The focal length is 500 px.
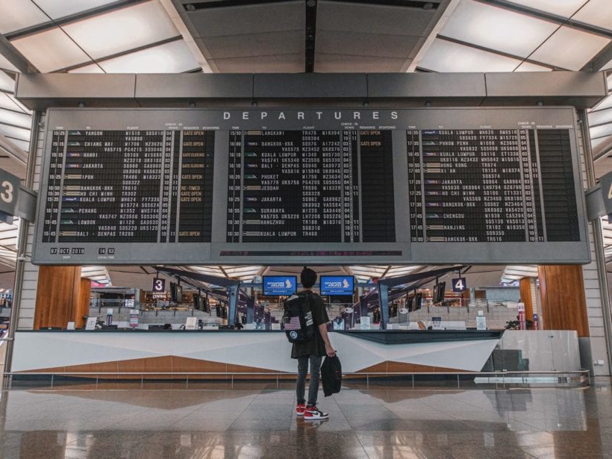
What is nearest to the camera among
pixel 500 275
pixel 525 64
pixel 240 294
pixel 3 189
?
pixel 3 189

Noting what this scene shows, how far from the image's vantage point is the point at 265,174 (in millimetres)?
8034

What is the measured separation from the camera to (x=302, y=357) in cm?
513

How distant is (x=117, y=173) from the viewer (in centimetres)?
804

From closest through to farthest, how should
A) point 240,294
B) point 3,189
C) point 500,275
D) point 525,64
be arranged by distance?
point 3,189 → point 525,64 → point 240,294 → point 500,275

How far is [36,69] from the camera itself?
29.5 ft

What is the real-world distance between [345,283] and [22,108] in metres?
8.69

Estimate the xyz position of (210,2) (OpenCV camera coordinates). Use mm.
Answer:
(-1402, -3317, 7287)

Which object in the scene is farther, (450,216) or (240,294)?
(240,294)

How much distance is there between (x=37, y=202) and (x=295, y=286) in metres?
6.99

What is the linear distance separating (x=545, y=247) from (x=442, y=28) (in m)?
3.91

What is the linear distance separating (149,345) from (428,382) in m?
4.89

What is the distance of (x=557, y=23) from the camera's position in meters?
7.67

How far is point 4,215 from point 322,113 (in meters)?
5.27

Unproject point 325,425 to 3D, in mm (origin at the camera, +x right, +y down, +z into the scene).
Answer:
(174, 1723, 4384)

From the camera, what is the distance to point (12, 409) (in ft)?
17.9

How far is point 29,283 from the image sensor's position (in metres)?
9.03

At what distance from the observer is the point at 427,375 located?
877 cm

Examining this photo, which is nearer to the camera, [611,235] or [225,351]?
[225,351]

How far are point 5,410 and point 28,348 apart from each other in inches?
129

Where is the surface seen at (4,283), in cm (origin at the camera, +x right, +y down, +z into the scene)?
(-2158, 389, 3553)

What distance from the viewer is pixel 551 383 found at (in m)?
8.87

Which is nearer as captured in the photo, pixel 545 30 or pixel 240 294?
pixel 545 30
